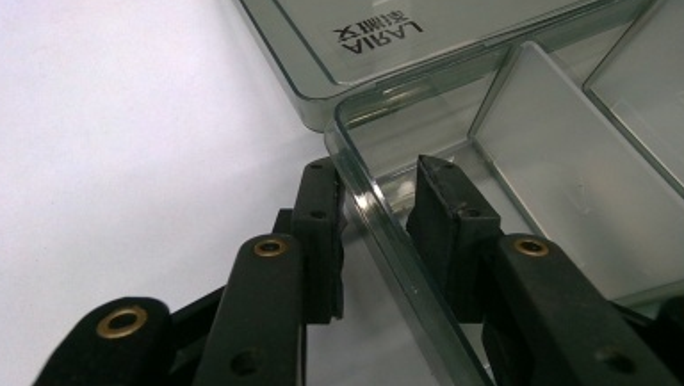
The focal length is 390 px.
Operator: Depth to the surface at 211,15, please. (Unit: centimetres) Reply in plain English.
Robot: Relative to the camera, the surface at 211,15 sits at a depth of 15.3 centimetres.
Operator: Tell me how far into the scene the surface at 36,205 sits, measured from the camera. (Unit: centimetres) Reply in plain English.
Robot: Relative to the camera, the surface at 36,205 sits at a depth of 11.7 centimetres.
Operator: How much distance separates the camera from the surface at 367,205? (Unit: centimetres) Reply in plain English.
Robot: Measured from the camera, the surface at 367,205 is 7.5 centimetres away.
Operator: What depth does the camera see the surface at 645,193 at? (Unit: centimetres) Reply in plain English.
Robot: From the viewpoint of this photo, the surface at 645,193 is 7.3 centimetres away.
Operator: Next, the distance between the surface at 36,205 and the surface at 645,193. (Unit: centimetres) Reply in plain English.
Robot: The actual distance between the surface at 36,205 and the surface at 645,193 is close to 15.7 centimetres.
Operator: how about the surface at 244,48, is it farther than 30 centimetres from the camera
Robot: no
